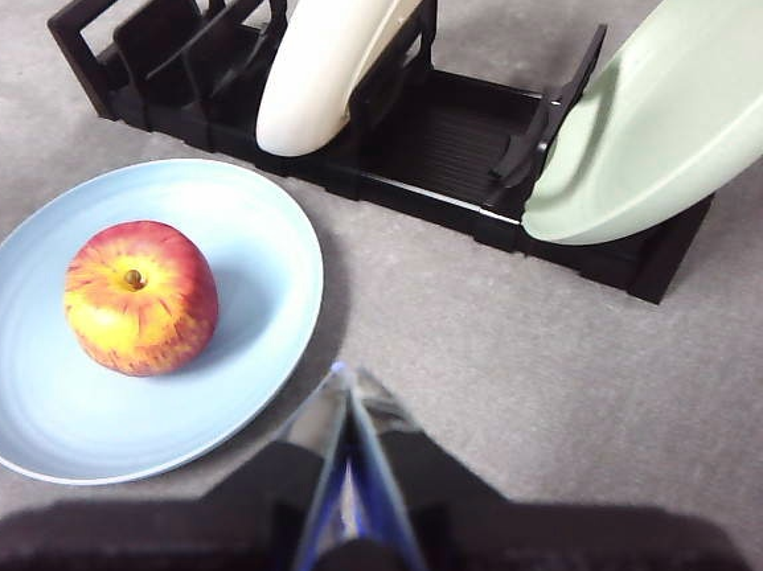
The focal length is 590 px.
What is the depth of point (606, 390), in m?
0.286
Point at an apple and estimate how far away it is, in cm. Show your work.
Pixel: (139, 298)
Opposite edges: (140, 221), (140, 376)
Apparent size = 376 - 221 = 155 px
Real size ≈ 7.3 cm
Distance = focal length × real size / apparent size = 590 × 7.3 / 155 = 27.8 cm
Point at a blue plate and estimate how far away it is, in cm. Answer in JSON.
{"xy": [21, 377], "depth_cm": 32.0}
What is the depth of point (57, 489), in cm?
29.0
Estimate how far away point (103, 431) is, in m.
0.300
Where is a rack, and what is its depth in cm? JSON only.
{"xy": [446, 140], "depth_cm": 39.0}
